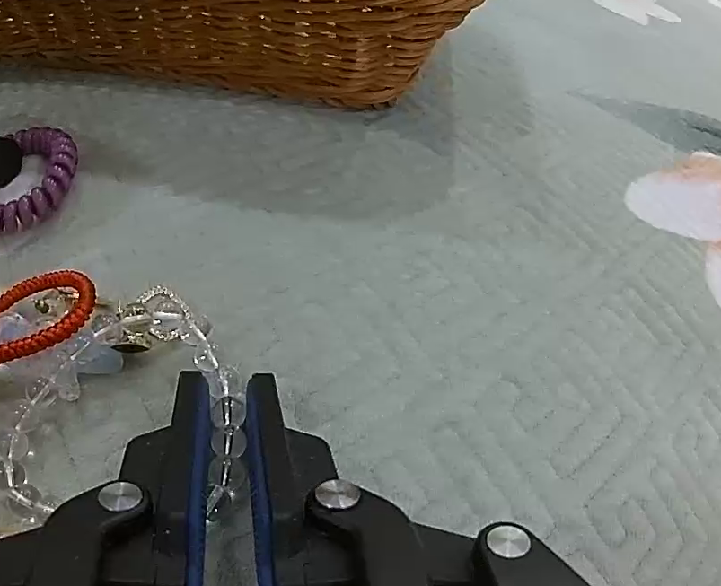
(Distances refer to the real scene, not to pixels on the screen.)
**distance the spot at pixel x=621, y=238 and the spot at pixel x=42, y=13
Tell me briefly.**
~24.9 cm

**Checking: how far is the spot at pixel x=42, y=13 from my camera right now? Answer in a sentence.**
The spot at pixel x=42, y=13 sits about 18.0 cm away.

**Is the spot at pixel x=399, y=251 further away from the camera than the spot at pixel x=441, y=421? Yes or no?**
Yes

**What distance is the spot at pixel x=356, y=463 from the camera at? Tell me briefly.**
Roughly 12.3 cm from the viewpoint.

